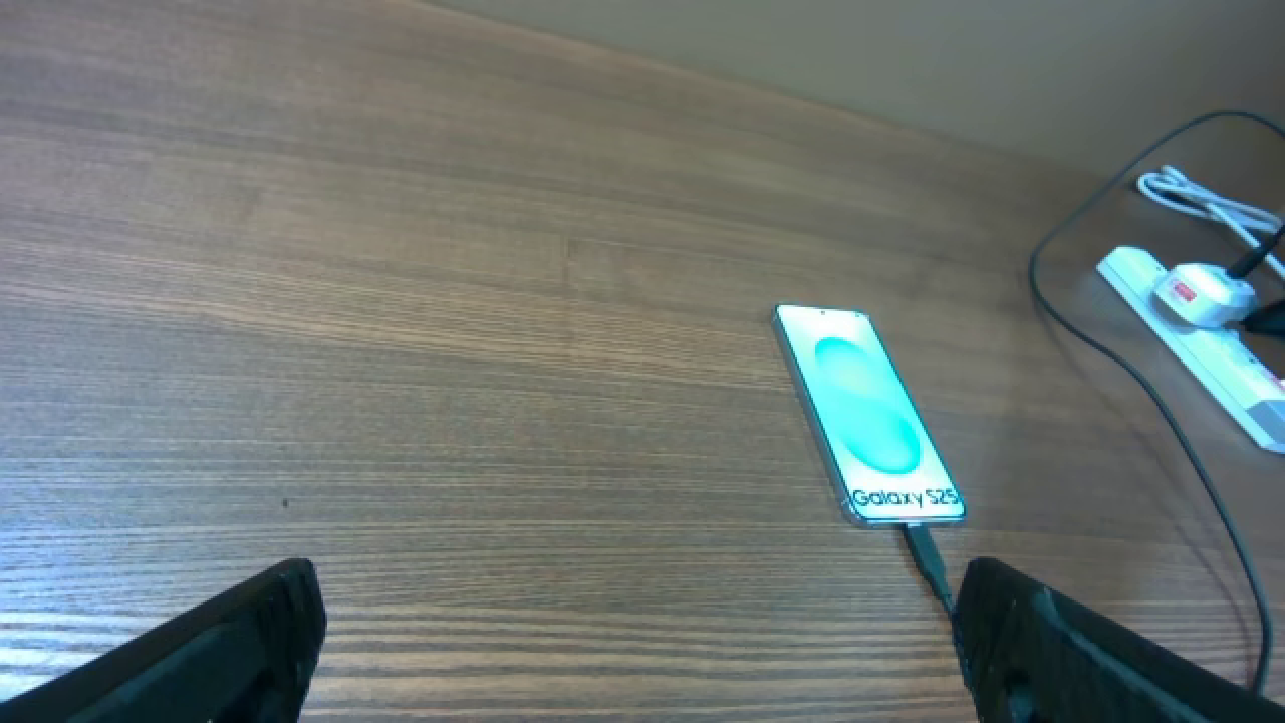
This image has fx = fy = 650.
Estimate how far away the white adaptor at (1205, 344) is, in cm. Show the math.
Physical span ≈ 3.9 cm
Opposite edges: (1185, 363), (1222, 329)
Span in the image = √((1222 − 1185)² + (363 − 329)²) = 50 px
Distance from the camera = focal length × physical span / span in the image = 650 × 3.9 / 50 = 50.7 cm
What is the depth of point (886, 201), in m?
0.550
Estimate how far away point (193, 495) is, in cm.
23.0
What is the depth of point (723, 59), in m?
0.606
